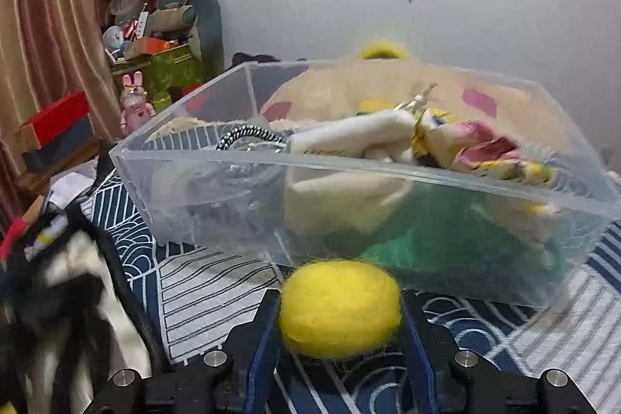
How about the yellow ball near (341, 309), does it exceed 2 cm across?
yep
